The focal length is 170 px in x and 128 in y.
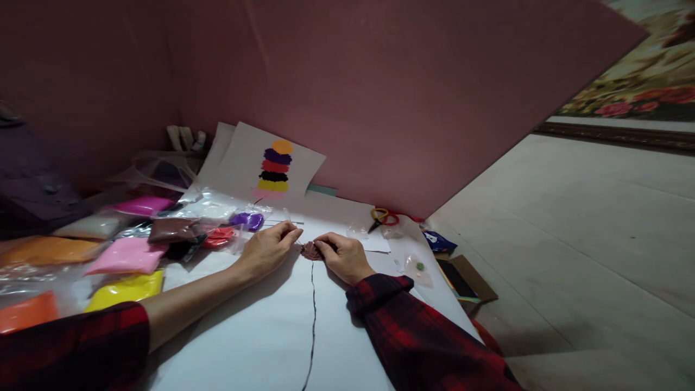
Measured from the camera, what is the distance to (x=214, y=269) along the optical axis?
0.250 meters

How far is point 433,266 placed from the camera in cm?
38.2

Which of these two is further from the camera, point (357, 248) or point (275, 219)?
point (275, 219)

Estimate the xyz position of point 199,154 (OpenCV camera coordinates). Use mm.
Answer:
(-325, -126, 397)

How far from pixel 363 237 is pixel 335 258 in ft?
0.452

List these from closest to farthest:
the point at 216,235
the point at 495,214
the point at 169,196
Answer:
the point at 216,235
the point at 169,196
the point at 495,214

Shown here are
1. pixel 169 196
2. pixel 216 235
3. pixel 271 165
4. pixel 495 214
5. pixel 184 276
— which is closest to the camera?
pixel 184 276

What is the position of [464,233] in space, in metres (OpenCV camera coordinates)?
(1.006, 0.411, 1.373)

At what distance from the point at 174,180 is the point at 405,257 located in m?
0.531

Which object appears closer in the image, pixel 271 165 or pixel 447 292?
pixel 447 292

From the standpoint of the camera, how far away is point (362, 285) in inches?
9.59

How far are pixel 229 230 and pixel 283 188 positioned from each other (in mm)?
200

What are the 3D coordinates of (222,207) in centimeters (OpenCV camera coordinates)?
(-22.7, 3.1, 33.3)

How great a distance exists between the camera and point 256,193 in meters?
0.417

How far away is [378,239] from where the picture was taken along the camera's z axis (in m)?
0.411

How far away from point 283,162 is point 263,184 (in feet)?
0.301

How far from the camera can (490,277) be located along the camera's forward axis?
45.62 inches

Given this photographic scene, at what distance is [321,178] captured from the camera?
497 mm

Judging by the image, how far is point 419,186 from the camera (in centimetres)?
51.8

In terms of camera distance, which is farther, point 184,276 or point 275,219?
point 275,219

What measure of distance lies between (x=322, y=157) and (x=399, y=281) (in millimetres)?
389

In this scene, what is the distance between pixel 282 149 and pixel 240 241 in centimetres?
29.6

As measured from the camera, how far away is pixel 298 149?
439 millimetres
